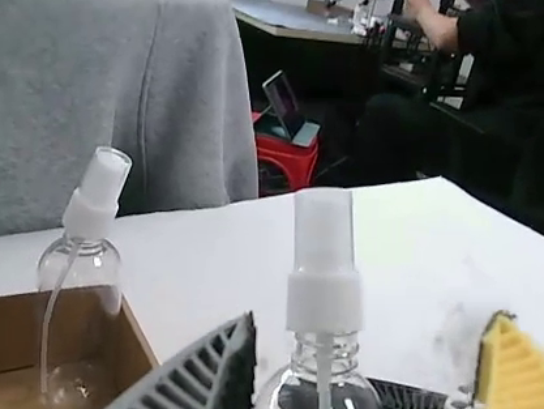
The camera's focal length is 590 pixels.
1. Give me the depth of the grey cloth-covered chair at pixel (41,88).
0.461 m
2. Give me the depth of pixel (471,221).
0.663 m
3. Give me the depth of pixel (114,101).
0.505 m
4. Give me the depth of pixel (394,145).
1.636 m
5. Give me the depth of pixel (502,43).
1.352 m
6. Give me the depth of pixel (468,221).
0.662 m
